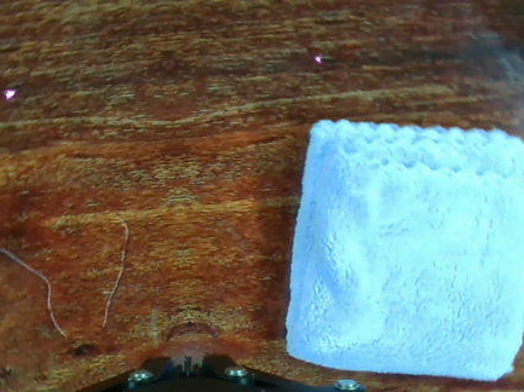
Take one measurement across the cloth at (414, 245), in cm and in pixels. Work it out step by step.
Actual size ≈ 15.8 cm
Endpoints: (405, 372), (423, 129)
Size in pixels = sqrt((423 - 405)^2 + (372 - 129)^2) = 244 px
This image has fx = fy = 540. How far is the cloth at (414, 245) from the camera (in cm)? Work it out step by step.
Distance from the camera = focal length * actual size / size in pixels = 540 * 15.8 / 244 = 35.0 cm
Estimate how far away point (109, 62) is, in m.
0.37
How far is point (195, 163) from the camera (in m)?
0.38
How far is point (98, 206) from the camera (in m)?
0.38
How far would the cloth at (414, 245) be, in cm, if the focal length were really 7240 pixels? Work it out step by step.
Distance from the camera = focal length * actual size / size in pixels = 7240 * 15.8 / 244 = 468.8 cm
